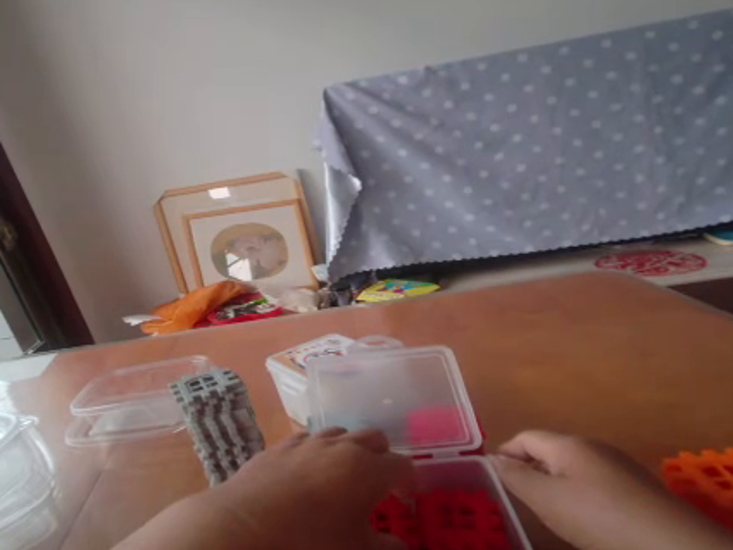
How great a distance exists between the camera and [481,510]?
409 mm

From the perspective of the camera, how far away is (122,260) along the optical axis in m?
1.756

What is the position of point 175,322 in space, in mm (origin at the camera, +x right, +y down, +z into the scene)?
(-566, 187, 1571)

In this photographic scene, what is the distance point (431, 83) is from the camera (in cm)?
137.4

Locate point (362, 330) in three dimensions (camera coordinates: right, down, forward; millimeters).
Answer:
(-11, 106, 828)

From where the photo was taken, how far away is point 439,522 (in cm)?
40.1

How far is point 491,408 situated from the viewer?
597 mm

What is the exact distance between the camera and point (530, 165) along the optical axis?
152.0 centimetres

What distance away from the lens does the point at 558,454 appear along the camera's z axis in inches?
15.19

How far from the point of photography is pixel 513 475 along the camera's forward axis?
0.392m

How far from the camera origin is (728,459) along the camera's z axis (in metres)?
0.413

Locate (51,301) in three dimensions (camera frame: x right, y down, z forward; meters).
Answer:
(-0.952, 0.109, 1.539)
